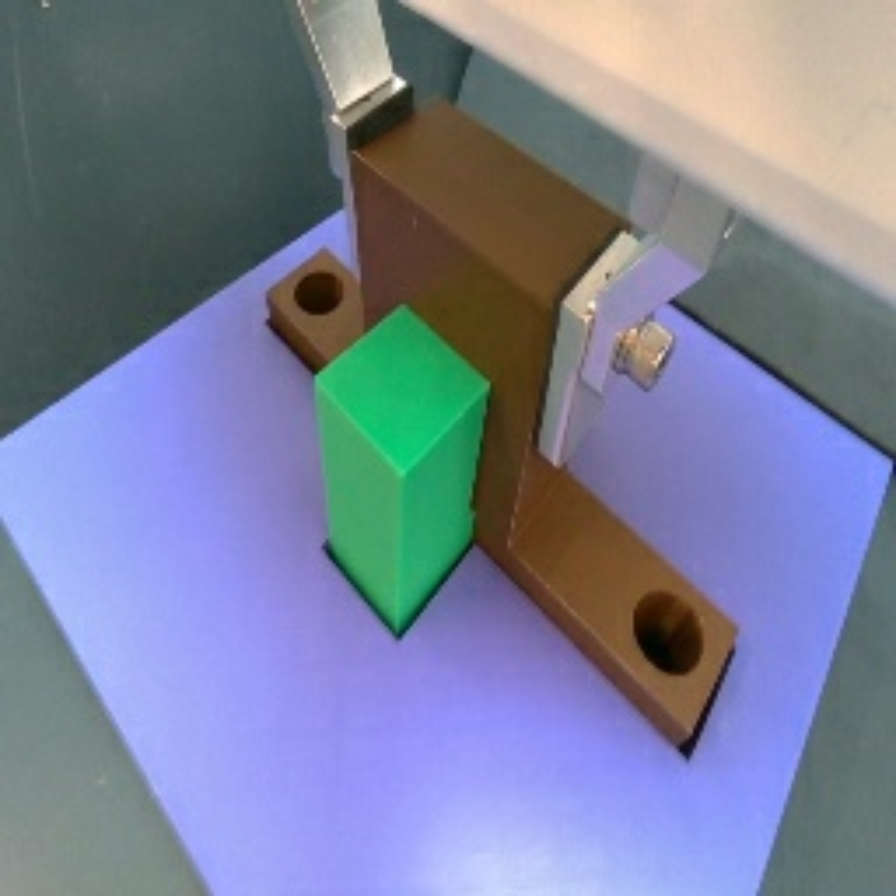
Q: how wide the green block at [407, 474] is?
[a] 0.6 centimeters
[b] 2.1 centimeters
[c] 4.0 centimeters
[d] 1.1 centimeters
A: [c]
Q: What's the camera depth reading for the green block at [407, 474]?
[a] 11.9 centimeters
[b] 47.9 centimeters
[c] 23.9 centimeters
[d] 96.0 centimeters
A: [a]
